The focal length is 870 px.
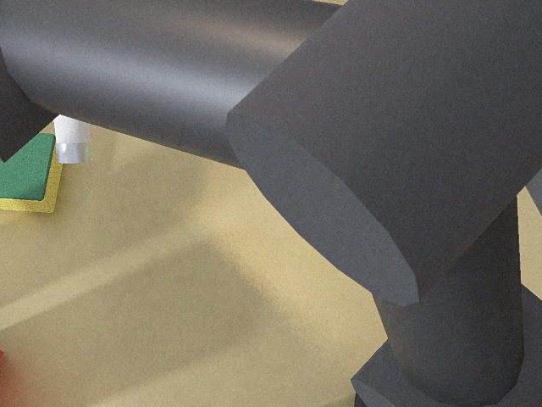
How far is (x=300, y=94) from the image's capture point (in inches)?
12.59

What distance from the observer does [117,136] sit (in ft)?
2.975

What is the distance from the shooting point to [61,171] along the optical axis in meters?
0.894

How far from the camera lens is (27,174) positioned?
85.3 cm

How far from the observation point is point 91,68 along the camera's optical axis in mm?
416

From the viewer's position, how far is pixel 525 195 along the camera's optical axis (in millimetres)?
857

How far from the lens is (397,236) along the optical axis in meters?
0.307

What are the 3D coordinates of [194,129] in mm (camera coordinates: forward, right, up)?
(392, -34, 33)

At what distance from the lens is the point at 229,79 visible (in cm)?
36.9

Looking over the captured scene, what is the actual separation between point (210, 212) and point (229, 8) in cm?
49.8

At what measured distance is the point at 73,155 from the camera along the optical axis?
0.757 metres

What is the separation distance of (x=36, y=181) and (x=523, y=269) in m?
0.477

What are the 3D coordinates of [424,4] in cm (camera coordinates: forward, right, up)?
(32.5, 5.8, 7.4)

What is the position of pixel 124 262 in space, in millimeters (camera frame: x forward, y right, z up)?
(856, -143, -58)

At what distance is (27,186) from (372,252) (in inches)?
22.89

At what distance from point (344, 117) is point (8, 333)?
616mm
